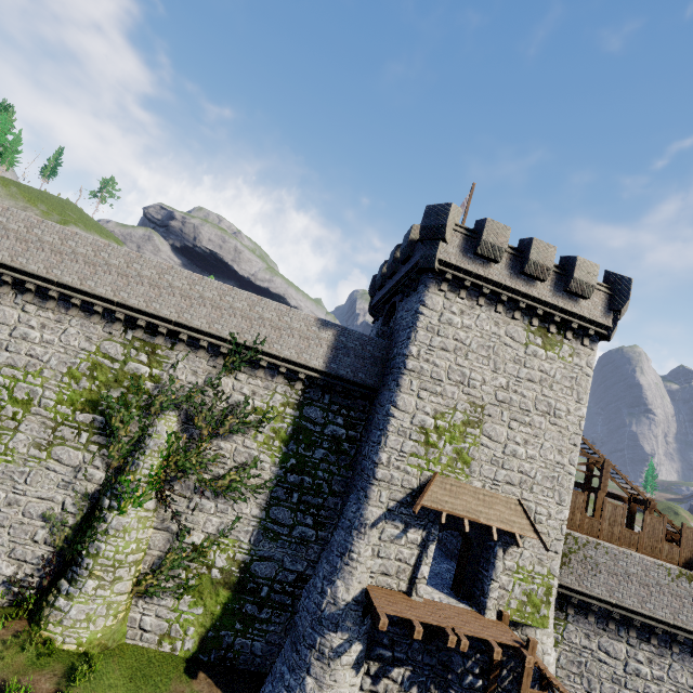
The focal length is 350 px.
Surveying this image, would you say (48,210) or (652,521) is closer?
(652,521)

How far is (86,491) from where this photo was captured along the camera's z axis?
50.3 ft

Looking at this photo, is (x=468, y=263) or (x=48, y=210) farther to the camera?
(x=48, y=210)

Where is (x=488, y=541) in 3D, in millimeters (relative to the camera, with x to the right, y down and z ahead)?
(6495, 8915, 15805)

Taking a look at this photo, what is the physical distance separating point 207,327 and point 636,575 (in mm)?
24785

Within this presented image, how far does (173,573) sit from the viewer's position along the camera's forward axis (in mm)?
15562

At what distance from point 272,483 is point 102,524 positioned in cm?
705

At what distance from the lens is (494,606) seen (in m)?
14.8

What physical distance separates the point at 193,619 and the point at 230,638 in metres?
1.86

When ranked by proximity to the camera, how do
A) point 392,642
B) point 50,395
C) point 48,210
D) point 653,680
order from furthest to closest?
point 48,210 → point 653,680 → point 50,395 → point 392,642

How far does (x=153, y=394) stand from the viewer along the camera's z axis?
16.4 meters

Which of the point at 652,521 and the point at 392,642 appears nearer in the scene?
the point at 392,642

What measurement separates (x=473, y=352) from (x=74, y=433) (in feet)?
61.4

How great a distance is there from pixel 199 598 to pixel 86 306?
14.4 meters

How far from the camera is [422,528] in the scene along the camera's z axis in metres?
14.9

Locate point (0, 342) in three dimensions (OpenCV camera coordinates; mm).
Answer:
(-15538, -170, 15562)

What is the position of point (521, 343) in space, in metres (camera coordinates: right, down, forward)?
(8.60, -0.13, 17.03)

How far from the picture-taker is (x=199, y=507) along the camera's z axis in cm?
1611

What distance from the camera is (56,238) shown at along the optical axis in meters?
16.1

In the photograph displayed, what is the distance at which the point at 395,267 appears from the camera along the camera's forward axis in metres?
21.1

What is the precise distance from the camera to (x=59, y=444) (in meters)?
15.4

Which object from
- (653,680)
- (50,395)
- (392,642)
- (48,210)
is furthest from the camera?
(48,210)

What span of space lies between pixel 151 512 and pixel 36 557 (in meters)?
4.75
